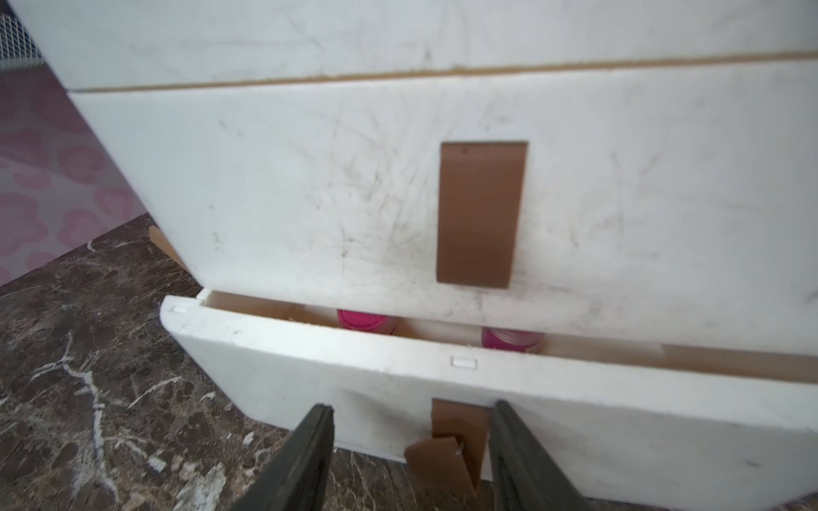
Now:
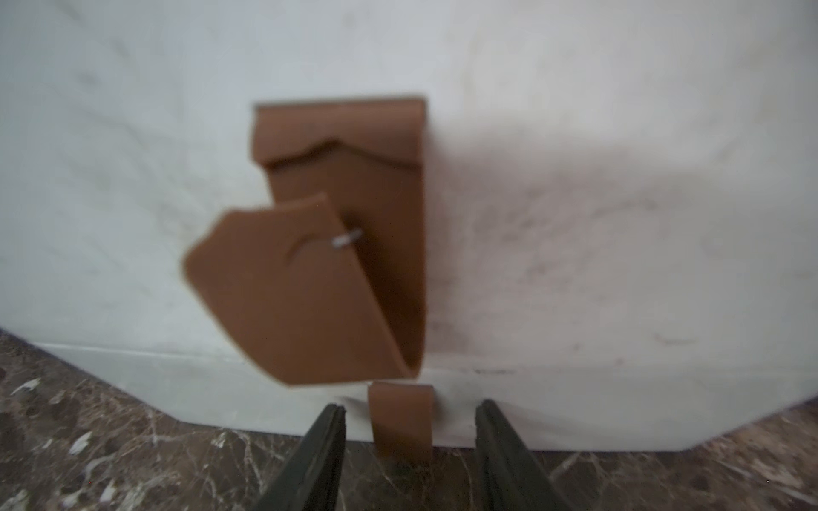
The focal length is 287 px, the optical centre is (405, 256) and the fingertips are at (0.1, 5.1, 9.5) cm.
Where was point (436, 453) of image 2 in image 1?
[478, 480]
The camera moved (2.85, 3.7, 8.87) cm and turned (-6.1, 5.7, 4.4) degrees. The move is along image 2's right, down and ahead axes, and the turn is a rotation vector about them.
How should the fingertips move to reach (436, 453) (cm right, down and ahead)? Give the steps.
Match in image 1: (478, 480)
Lens distortion: small, but non-square pixels can throw off triangulation
Estimated depth ~ 12.7 cm
Right of the camera ~ 1.4 cm
Down from the camera ~ 8.2 cm
Offset = (right, down, depth) - fingertips = (1.4, 8.2, 12.7) - (0.1, 5.1, 9.5) = (1.3, 3.1, 3.2) cm
Would closing now pinch that exact spot? no
